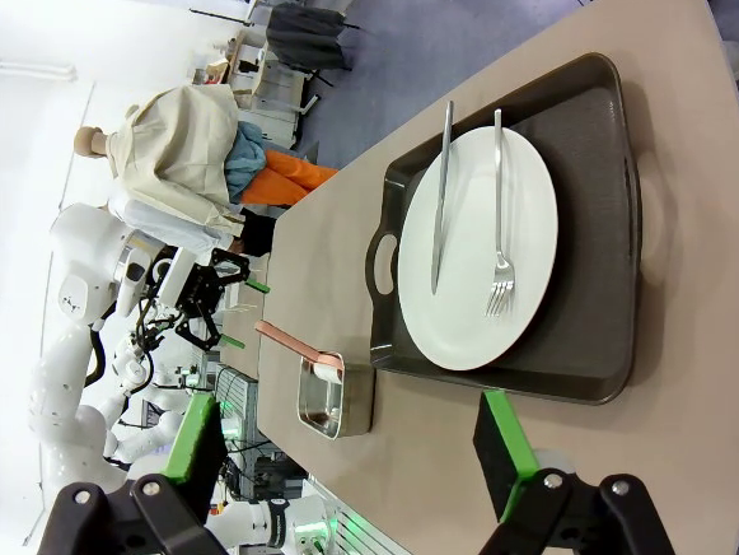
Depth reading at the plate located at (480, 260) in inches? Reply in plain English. About 18.7 inches.
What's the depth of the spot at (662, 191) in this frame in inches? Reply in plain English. I'd estimate 12.0 inches.
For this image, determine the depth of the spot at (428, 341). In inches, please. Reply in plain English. 20.4 inches.
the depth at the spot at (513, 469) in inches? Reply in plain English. It's about 4.0 inches away.
